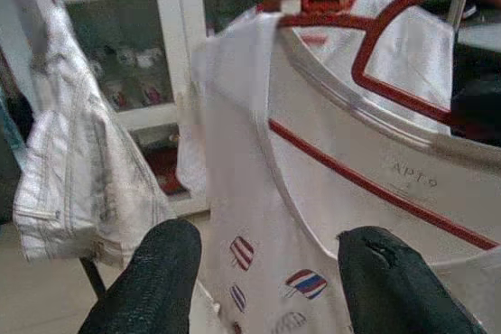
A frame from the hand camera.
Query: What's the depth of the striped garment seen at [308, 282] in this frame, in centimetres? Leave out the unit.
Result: 30.9
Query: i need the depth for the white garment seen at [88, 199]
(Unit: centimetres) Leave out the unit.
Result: 43.2
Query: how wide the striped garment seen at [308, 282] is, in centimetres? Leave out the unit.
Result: 2.7
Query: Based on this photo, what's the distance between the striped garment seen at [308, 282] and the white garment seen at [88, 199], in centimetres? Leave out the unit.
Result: 27.6
